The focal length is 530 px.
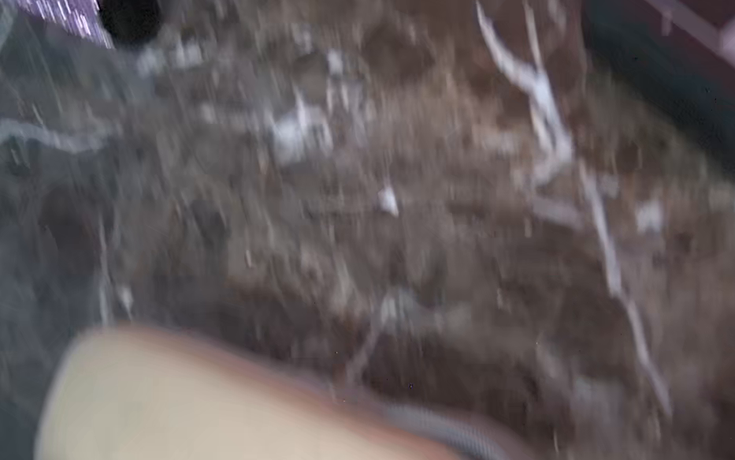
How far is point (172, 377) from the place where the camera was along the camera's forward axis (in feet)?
0.624

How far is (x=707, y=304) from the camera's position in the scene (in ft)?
0.513

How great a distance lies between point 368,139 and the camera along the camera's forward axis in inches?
9.51

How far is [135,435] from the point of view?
18.7 centimetres

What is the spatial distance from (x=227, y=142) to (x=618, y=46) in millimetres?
184

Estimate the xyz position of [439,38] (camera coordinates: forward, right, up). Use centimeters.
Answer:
(24.2, 3.3, 7.6)

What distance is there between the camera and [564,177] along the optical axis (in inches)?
7.63

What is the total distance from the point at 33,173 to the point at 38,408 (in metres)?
0.131

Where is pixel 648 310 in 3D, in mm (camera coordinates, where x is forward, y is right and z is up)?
(164, 94, -25)

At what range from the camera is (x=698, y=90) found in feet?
0.503

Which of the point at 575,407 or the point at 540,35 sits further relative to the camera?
the point at 540,35

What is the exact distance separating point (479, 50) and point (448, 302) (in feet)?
0.335

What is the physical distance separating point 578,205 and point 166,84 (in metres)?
0.231

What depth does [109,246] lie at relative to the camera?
0.294m

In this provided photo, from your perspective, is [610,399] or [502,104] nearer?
[610,399]

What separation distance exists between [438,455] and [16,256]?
0.284 meters

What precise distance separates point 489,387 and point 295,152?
137 millimetres

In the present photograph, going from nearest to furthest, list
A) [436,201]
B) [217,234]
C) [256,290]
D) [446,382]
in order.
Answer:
[446,382]
[436,201]
[256,290]
[217,234]

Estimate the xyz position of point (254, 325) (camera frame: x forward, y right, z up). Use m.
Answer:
(0.236, -0.048, -0.040)

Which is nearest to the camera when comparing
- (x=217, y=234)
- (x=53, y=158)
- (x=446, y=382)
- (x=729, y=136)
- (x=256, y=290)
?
(x=729, y=136)

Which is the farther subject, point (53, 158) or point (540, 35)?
point (53, 158)

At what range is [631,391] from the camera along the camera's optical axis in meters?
0.158

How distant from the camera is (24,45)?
0.393 metres
